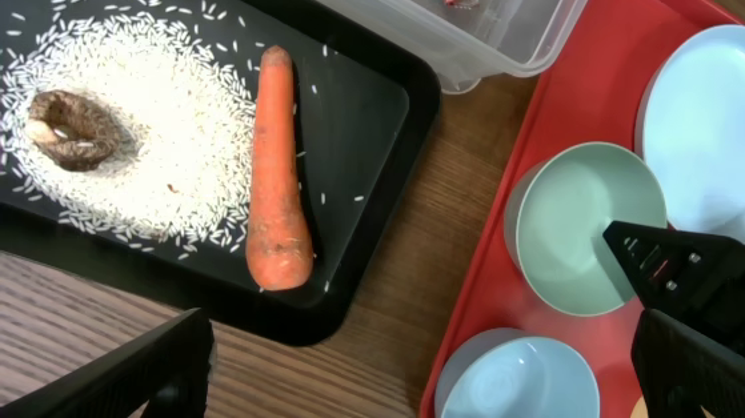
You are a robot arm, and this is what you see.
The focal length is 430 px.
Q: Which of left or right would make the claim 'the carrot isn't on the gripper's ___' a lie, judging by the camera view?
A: Left
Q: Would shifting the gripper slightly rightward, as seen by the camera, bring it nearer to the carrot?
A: No
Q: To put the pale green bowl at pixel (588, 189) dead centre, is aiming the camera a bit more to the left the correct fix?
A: No
